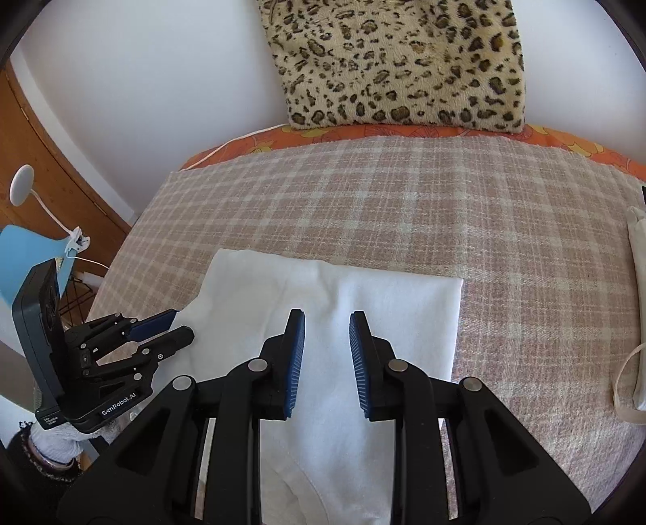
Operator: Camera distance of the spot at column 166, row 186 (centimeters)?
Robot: 50.0 centimeters
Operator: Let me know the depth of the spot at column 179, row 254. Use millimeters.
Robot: 317 millimeters
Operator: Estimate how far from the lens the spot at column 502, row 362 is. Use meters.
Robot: 0.126 meters
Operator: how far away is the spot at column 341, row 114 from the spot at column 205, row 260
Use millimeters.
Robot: 275 millimeters
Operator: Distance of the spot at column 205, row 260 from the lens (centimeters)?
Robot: 28.4 centimeters
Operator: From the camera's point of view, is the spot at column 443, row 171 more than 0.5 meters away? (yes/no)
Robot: no
